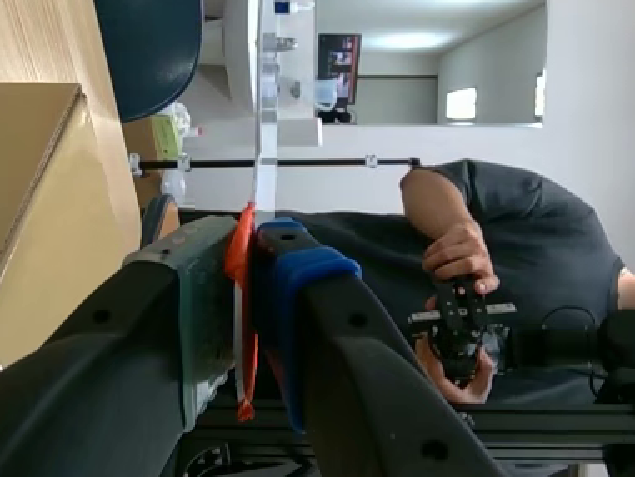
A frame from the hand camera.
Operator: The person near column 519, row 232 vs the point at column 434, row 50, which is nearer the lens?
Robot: the person near column 519, row 232
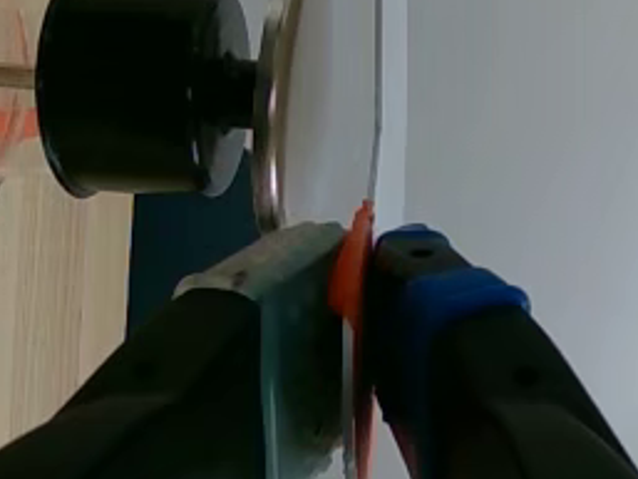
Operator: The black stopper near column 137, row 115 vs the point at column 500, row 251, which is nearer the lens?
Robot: the black stopper near column 137, row 115
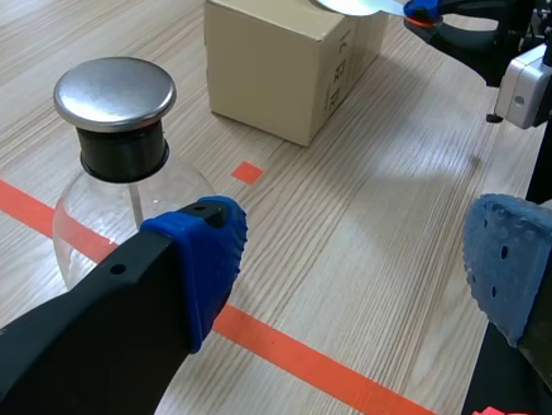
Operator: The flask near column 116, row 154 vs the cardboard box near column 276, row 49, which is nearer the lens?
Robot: the flask
